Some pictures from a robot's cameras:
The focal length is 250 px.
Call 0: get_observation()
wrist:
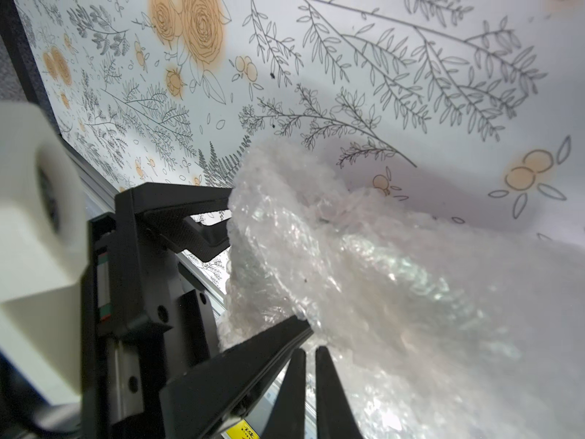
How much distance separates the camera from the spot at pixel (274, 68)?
0.145 m

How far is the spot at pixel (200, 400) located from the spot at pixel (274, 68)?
0.152 m

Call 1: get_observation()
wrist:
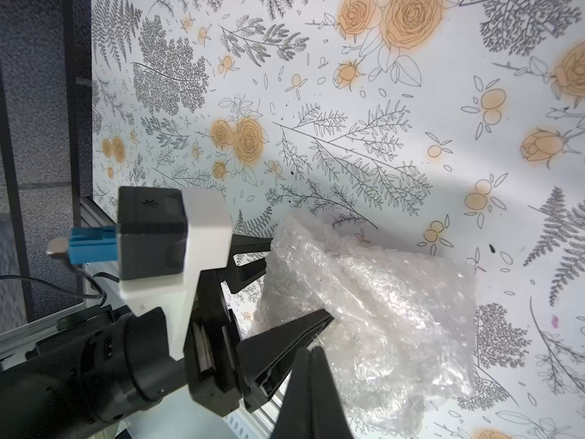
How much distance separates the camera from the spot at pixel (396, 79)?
0.176 m

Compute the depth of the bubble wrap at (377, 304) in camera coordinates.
0.155 m

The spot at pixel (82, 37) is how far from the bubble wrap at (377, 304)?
0.571 m

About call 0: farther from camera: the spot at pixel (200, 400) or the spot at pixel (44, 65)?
the spot at pixel (44, 65)

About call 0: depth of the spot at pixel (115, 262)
0.105 m

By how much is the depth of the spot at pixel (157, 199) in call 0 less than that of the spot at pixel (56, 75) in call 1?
0.301 m

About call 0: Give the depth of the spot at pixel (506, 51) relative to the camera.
0.085 m

